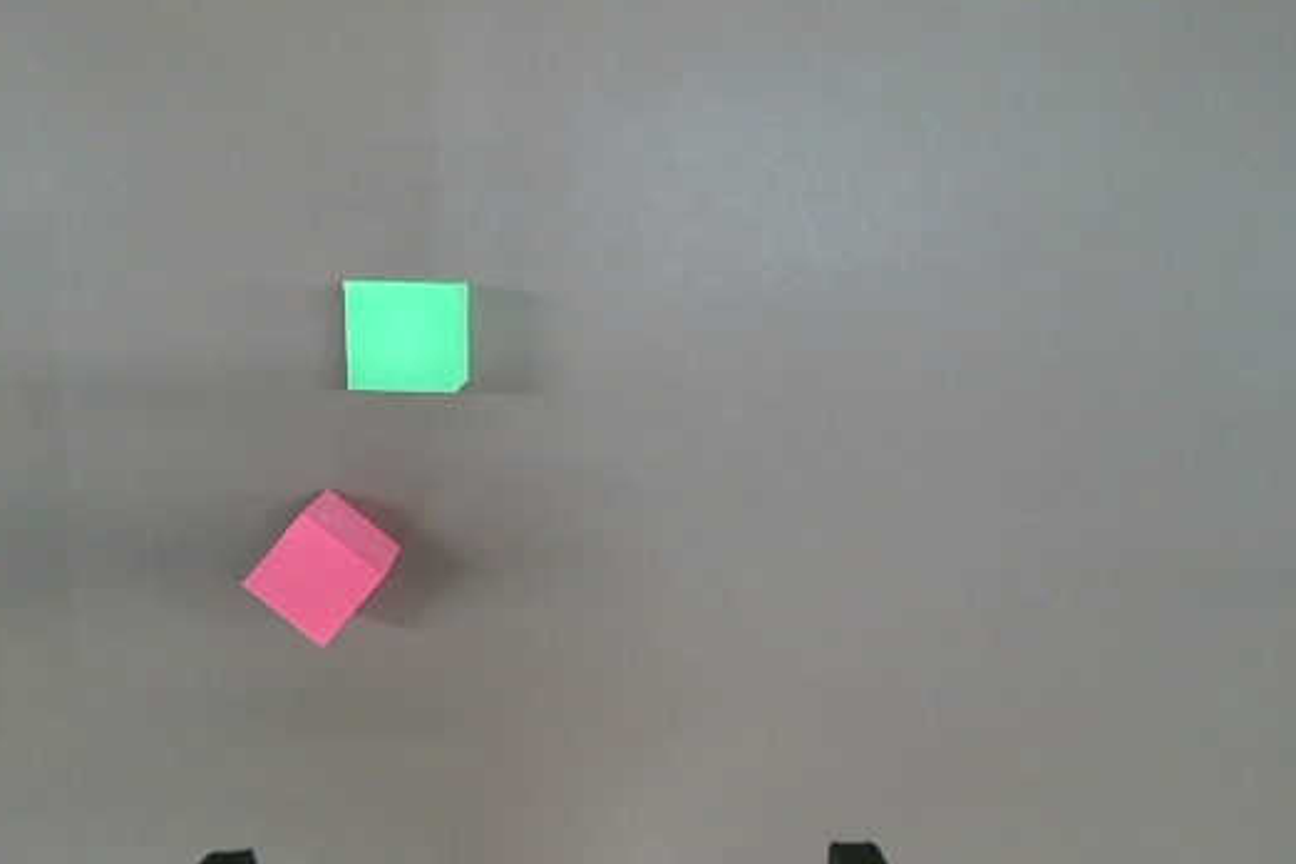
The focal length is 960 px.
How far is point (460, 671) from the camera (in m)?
0.643
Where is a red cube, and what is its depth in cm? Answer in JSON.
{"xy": [321, 567], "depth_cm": 55.9}
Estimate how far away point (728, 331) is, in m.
0.592
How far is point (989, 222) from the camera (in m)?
0.580
